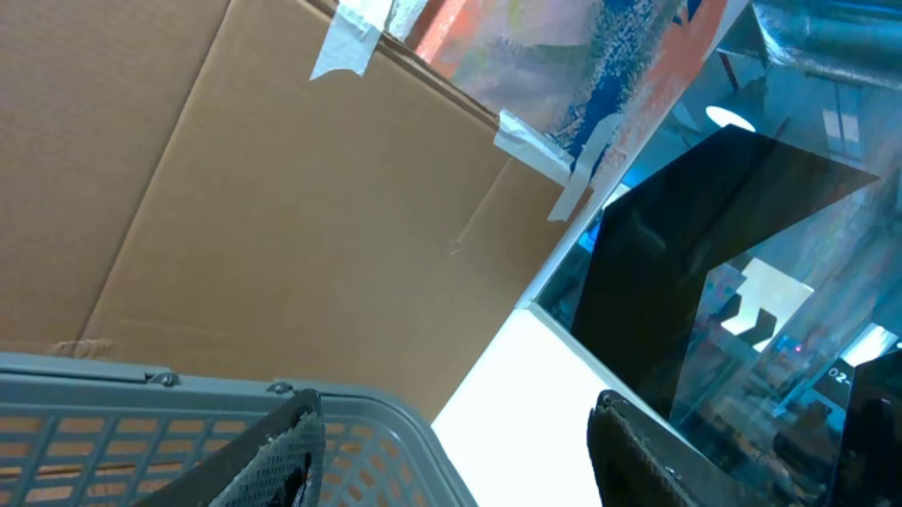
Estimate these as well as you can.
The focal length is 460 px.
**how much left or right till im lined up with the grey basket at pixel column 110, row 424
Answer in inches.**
Close to 10.1 inches to the left.

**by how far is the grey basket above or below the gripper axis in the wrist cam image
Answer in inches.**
7.5 inches down in the wrist view.

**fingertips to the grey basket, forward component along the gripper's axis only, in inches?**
6.9 inches from the fingertips.

